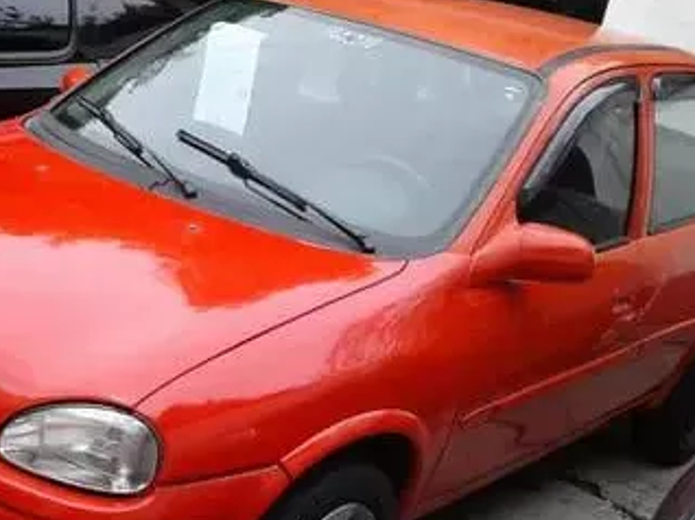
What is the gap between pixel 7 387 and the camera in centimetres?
281

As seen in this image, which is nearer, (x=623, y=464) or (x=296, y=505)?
(x=296, y=505)

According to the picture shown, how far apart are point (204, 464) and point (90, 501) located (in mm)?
241

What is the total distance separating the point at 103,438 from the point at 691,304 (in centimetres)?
250

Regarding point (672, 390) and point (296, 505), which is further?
point (672, 390)

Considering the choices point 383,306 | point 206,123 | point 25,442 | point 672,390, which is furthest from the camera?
point 672,390

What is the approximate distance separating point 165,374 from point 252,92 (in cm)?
131

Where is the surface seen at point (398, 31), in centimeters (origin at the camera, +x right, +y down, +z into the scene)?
(15, -66, 416)

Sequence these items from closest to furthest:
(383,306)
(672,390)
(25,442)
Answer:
(25,442)
(383,306)
(672,390)

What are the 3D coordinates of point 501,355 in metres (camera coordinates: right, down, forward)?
(0.39, 0.24, 3.66)

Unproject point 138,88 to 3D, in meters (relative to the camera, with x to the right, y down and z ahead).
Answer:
(-0.61, -0.50, 4.14)

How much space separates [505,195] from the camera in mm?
3692

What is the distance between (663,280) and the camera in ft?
14.5

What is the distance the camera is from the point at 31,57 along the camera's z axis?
17.5 feet

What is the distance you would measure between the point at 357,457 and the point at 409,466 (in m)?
0.25

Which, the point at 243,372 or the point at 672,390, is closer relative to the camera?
the point at 243,372

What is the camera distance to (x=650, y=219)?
172 inches

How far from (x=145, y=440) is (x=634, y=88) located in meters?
2.23

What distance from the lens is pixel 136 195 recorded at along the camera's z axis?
11.8ft

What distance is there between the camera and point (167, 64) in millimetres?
4192

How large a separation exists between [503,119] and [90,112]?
1181 mm

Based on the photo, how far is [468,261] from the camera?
3.53 metres

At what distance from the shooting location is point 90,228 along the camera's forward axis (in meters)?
3.39
